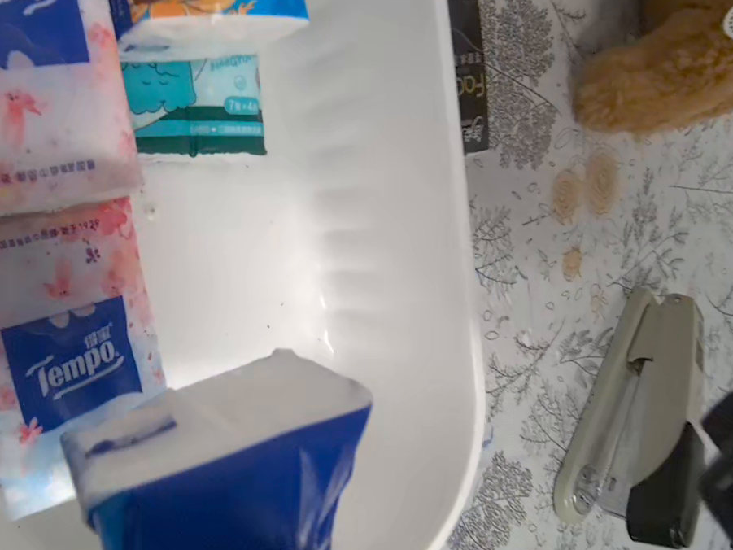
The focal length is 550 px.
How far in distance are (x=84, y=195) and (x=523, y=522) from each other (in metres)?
0.33

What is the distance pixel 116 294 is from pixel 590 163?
0.32 meters

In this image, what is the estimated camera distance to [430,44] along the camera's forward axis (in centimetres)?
18.3

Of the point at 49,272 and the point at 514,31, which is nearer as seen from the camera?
the point at 49,272

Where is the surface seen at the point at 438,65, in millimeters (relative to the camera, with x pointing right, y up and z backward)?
(20, 61, -183)

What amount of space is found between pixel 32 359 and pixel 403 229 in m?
0.13

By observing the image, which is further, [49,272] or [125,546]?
[49,272]

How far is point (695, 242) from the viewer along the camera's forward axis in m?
0.50

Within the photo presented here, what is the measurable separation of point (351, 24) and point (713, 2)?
230 mm

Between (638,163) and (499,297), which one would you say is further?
(638,163)

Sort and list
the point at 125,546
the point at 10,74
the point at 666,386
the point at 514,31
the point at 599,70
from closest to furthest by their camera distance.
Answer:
1. the point at 125,546
2. the point at 10,74
3. the point at 514,31
4. the point at 599,70
5. the point at 666,386

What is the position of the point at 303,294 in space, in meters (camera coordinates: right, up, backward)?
(-0.027, -0.007, -0.225)

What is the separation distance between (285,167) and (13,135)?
12.9cm

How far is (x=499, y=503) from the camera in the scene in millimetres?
341

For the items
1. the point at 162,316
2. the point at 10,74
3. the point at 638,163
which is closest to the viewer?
the point at 10,74

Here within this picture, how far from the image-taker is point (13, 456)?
12.3 cm

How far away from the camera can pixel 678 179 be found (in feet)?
1.55

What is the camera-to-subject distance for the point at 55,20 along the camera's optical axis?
9.7cm

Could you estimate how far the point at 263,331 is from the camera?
0.21m

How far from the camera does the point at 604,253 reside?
404mm

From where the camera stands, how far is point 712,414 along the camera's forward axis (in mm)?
206

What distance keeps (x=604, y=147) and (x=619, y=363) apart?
0.420 ft

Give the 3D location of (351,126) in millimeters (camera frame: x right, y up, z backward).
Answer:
(-7, 52, -211)
